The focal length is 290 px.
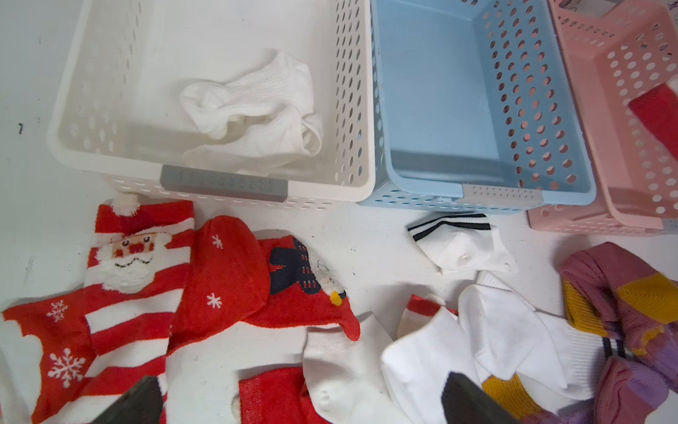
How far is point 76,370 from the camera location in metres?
0.177

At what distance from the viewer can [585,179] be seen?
0.983 ft

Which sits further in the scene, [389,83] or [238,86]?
[389,83]

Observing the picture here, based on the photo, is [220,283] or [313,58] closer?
[220,283]

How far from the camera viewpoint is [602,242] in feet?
1.340

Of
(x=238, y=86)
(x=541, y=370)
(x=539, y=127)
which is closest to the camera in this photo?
(x=238, y=86)

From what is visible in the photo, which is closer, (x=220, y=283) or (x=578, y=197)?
(x=220, y=283)

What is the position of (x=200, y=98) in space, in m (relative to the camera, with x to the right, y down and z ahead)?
(-0.118, -0.090, 0.239)

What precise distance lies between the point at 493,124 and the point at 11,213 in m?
0.495

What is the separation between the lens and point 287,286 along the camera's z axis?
23.2 cm

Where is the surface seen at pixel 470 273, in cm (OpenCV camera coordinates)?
(13.5, 6.1, 32.7)

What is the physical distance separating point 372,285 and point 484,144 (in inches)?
8.84

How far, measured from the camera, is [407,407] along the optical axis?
23.0 cm

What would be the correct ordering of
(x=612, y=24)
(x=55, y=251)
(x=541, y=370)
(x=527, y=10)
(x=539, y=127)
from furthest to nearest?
1. (x=612, y=24)
2. (x=527, y=10)
3. (x=539, y=127)
4. (x=541, y=370)
5. (x=55, y=251)

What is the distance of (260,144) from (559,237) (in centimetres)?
36.8

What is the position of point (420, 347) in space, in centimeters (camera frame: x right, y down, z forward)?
(6.2, 10.0, 23.8)

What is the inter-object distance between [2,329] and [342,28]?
0.370 metres

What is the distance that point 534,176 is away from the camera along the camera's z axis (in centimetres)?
34.6

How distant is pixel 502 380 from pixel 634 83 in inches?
17.28

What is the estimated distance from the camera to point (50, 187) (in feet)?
0.692

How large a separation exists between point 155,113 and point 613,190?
56.3 cm

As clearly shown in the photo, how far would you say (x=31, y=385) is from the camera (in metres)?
0.168

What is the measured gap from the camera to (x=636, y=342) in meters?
0.343
